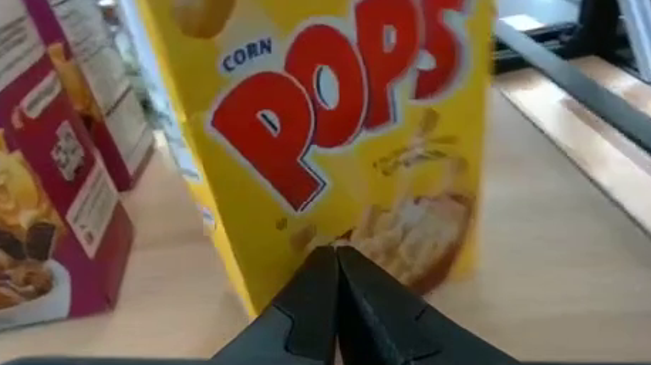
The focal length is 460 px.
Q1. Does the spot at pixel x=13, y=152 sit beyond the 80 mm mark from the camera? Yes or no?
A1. Yes

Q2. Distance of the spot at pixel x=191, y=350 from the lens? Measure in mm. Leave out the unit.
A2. 137

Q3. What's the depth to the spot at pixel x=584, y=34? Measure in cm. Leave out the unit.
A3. 56.5

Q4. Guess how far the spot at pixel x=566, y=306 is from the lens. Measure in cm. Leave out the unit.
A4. 13.2

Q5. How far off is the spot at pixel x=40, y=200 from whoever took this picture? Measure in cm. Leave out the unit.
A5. 12.7

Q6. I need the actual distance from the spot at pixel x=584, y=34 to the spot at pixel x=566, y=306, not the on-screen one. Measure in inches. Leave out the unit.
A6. 21.2

